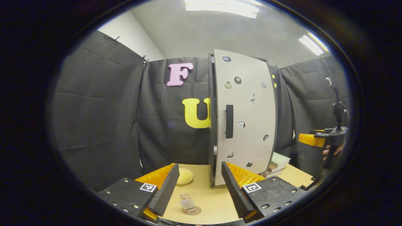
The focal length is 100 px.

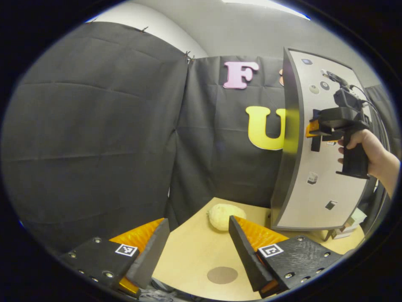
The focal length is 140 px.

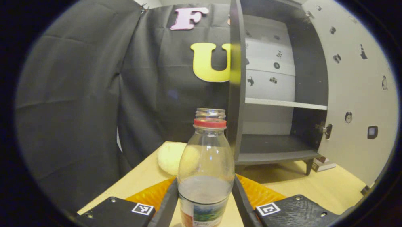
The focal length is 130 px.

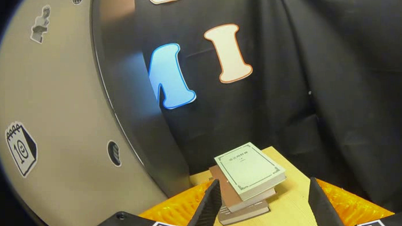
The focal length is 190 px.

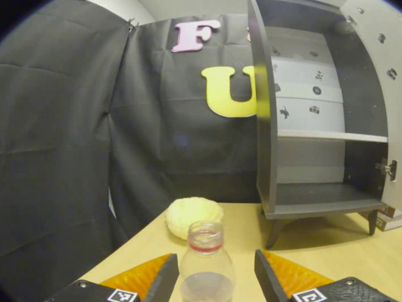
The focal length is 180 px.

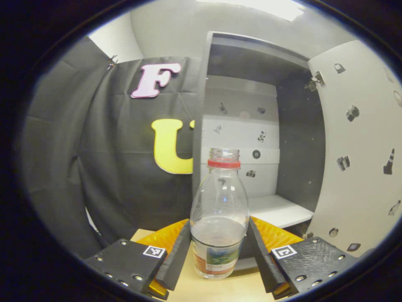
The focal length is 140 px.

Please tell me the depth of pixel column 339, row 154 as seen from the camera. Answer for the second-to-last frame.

approximately 599 mm

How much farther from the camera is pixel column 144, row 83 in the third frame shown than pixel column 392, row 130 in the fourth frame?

406 mm

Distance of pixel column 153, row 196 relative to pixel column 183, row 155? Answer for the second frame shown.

approximately 457 mm

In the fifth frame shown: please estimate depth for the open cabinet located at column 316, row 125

approximately 619 mm

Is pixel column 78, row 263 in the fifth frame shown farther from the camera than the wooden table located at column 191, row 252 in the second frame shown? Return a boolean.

true

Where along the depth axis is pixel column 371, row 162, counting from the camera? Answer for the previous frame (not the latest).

approximately 405 mm

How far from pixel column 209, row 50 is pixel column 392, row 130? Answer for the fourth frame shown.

approximately 877 mm

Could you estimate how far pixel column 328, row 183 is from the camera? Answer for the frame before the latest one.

approximately 592 mm

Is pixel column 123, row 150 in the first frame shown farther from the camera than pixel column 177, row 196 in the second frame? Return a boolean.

false

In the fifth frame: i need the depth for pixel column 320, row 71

approximately 598 mm

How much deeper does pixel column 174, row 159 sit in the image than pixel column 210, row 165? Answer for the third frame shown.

approximately 373 mm

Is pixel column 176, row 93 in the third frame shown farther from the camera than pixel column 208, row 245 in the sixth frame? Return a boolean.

true

